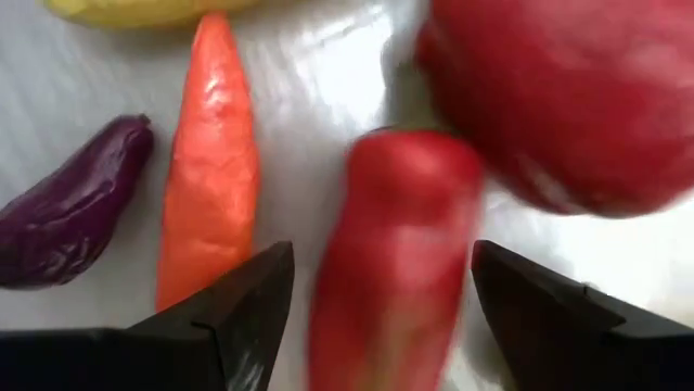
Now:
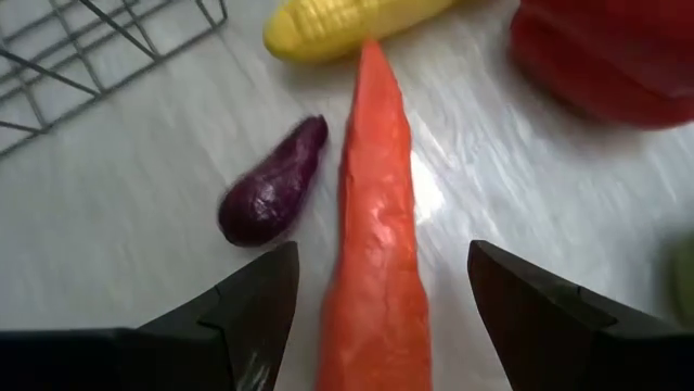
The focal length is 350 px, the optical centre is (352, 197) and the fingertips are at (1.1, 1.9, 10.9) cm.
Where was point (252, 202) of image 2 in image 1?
[22, 249]
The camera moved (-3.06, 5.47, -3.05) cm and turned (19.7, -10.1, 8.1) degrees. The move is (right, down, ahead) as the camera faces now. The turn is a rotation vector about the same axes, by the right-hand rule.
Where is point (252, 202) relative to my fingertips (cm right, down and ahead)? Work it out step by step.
In image 1: (22, 249)
Lens distortion: small
Without the rotation = (22, 249) rotated by (-19.7, 10.1, -8.1) degrees = (108, 410)
Shift in y = 410 - 202 = 208 px
Pixels from centre = 410 - 197 = 213 px
Depth = (focal length · move down - pixels from centre · move ahead) / shift = (350 · 5.47 - 213 · (-3.05)) / 208 = (1914.5 - (-649.65)) / 208 = 2564.15 / 208 = 12.3 cm
Right of the camera = (x - centre x) · depth / focal length = (252 - 352) · 12.3 / 350 = -3.5 cm
Down from the camera = (y - centre y) · depth / focal length = (202 - 197) · 12.3 / 350 = 0.2 cm
Offset = (right, down, depth) - fingertips = (-3.5, 0.2, 12.3) - (1.1, 1.9, 10.9) = (-4.6, -1.7, 1.4) cm
Would closing now pinch that exact spot? no
